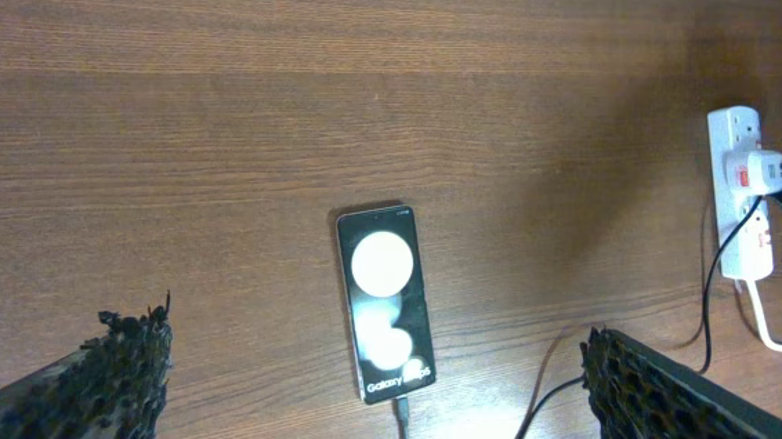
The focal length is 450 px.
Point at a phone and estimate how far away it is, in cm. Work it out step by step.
Position in the image: (377, 231)
Endpoints: (373, 210), (400, 395)
Size in the image = sqrt((400 - 373)**2 + (395 - 210)**2) = 187 px
Physical size ~ 16.4 cm
Depth = focal length * physical size / size in the image = 450 * 16.4 / 187 = 39.5 cm
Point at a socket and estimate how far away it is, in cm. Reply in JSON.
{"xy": [734, 122], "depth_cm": 52.9}
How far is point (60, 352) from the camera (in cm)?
31.4
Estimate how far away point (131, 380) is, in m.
0.086
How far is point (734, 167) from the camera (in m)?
0.517
